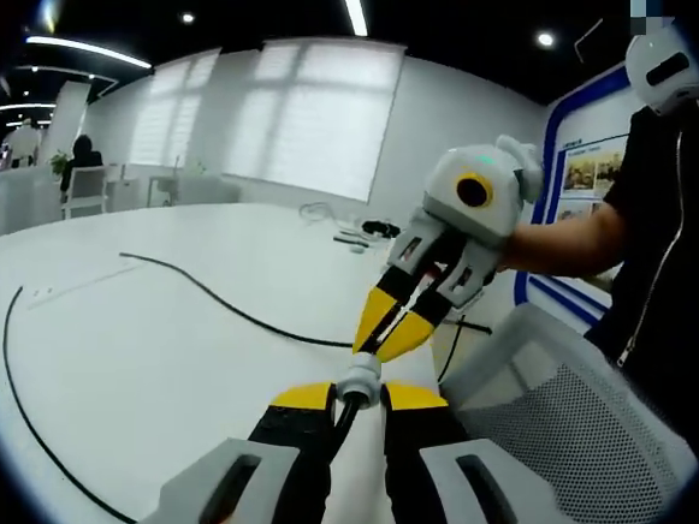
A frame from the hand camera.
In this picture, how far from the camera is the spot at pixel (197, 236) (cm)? Maybe 69.3 cm.
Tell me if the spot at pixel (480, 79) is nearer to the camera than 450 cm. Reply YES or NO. YES
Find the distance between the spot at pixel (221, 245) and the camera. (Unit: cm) I'd say 66.5 cm.
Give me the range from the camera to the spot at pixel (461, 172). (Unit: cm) Roughly 15.3 cm.
